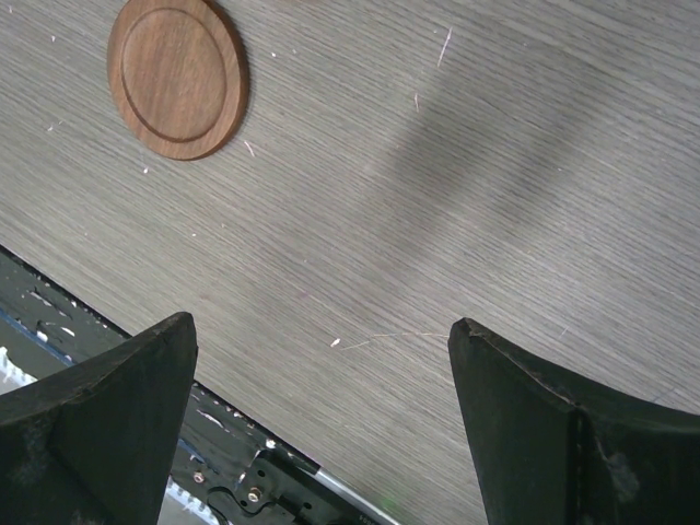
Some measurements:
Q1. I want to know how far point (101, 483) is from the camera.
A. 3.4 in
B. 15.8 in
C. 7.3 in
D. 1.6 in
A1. A. 3.4 in

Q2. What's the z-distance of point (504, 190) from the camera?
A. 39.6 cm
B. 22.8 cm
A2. B. 22.8 cm

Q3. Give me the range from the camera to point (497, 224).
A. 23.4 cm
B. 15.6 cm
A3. A. 23.4 cm

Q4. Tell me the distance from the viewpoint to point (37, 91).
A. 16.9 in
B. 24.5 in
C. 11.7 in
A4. C. 11.7 in

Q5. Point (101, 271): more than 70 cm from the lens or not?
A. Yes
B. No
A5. B. No

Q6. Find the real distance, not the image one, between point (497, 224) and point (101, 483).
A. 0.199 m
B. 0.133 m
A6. A. 0.199 m

